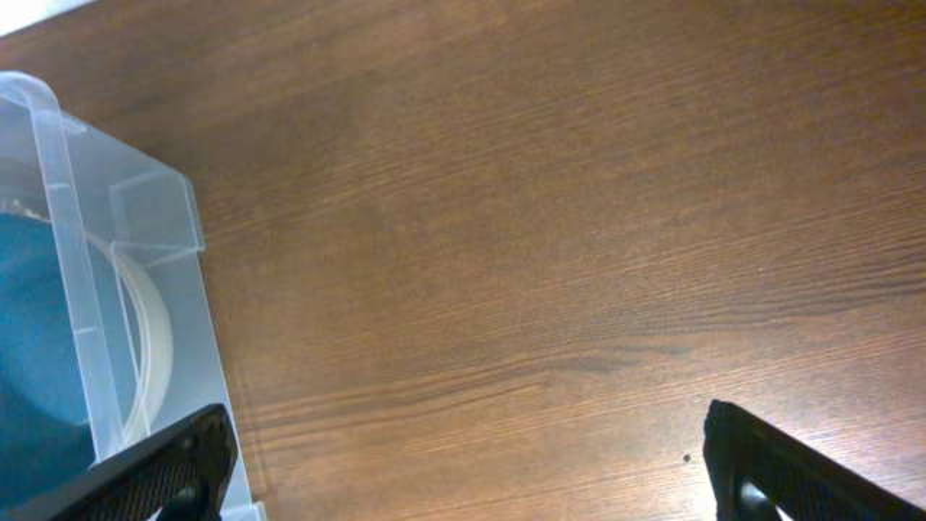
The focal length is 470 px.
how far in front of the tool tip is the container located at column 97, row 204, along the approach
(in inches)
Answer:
8 in from the fingertips.
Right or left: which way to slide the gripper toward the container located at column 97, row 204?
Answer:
I'm going with left.
